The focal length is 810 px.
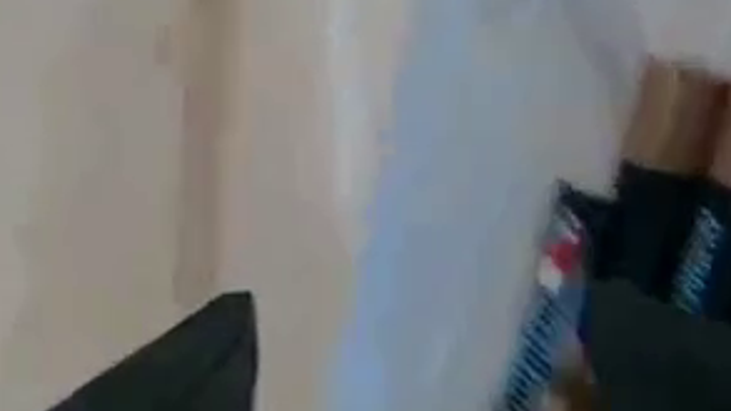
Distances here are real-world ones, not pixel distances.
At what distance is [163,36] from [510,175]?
0.371ft

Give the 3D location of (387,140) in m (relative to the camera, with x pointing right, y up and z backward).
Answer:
(0.006, 0.018, -0.223)

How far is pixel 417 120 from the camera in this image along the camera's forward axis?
0.742 feet

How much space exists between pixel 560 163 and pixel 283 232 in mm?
76

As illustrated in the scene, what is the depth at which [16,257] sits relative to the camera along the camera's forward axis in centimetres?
21.2

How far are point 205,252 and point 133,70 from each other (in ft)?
0.218

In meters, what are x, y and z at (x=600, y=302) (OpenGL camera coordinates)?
(0.030, -0.012, -0.103)

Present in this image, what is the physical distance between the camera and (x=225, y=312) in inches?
3.71

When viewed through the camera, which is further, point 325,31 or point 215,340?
point 325,31

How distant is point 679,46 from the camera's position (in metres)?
0.233

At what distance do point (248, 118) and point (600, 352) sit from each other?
0.150 meters

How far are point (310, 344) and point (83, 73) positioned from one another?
0.111 meters

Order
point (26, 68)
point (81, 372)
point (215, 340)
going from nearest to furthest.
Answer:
point (215, 340), point (81, 372), point (26, 68)

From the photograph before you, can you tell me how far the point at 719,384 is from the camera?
77mm

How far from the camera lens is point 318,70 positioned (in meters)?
0.236

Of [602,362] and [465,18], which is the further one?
[465,18]

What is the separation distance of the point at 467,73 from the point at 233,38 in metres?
0.071

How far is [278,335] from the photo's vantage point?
198 millimetres

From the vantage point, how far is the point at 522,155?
8.61 inches

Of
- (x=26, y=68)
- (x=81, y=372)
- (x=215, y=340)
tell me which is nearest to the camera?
(x=215, y=340)

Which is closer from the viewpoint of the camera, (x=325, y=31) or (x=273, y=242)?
(x=273, y=242)

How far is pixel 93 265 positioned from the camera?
0.210 meters

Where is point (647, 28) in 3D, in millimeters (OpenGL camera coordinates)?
(82, 52, -237)
